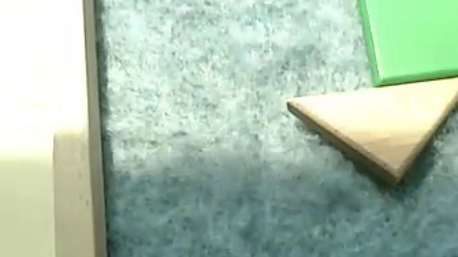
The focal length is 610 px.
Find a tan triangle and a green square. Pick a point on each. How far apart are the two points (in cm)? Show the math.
Tan triangle: at (382, 126), depth ≈ 15.4 cm
Green square: at (431, 14), depth ≈ 16.2 cm
Difference in the image plane ≈ 3.3 cm
Depth difference = 16.2 − 15.4 = 0.8 cm
Straight-line distance = √(difference in the image plane² + depth difference²) = √(3.3² + 0.8²) = 3.4 cm
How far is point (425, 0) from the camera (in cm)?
16.4
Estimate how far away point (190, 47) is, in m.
0.173
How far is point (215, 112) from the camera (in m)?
0.167
